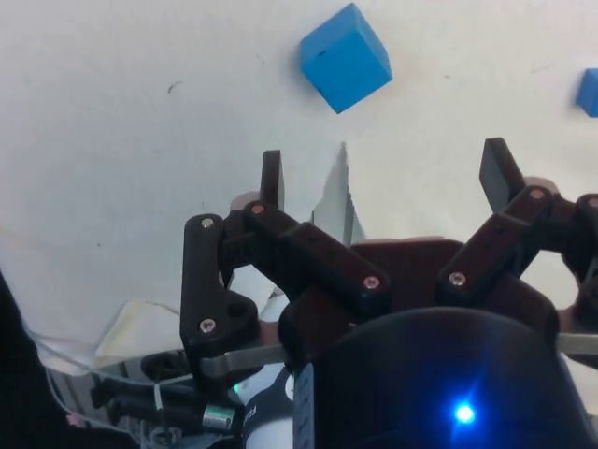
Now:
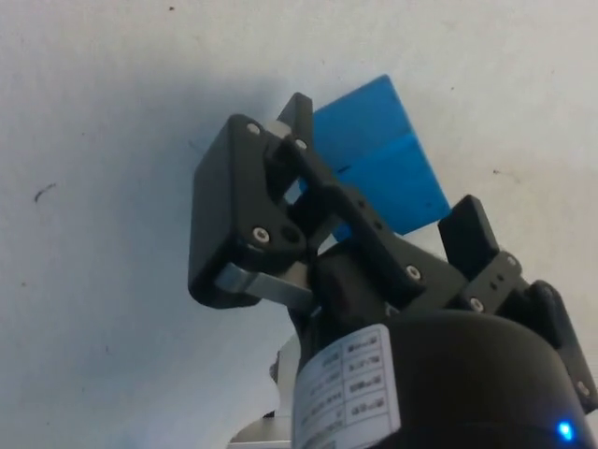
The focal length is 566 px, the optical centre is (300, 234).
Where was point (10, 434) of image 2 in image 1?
[136, 271]
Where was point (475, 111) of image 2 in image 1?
[427, 34]
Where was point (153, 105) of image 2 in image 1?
[237, 30]
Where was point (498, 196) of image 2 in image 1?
[451, 95]
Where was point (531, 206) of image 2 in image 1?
[474, 102]
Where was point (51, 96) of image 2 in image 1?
[182, 25]
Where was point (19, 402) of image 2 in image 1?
[145, 243]
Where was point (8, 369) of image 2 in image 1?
[141, 215]
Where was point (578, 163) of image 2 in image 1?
[501, 71]
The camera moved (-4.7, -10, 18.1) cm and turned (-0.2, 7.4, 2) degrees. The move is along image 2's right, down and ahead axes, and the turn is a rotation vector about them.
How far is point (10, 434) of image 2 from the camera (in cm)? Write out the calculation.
In image 1: (136, 271)
Lens distortion: small
With the camera's turn undone = (136, 271) rotated by (0.2, -7.4, -2) degrees = (55, 278)
Parallax in y = 278 - 434 = -156 px
Pixels from centre = 278 - 234 = 44 px
Depth = (focal length × move down - pixels from centre × move ahead) / parallax = (566 × (-10) - 44 × 18.1) / (-156) = (-5660 - 796.4) / (-156) = -6456.4 / (-156) = 41.4 cm
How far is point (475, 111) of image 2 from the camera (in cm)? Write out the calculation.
In image 1: (427, 34)
Lens distortion: small
With the camera's turn undone = (427, 34) rotated by (0.2, -7.4, -2) degrees = (345, 33)
Parallax in x = 345 - 475 = -130 px
Pixels from centre = 345 - 300 = 45 px
Depth = (focal length × move right - pixels from centre × move ahead) / parallax = (566 × (-4.7) - 45 × 18.1) / (-130) = (-2660.2 - 814.5) / (-130) = -3474.7 / (-130) = 26.7 cm
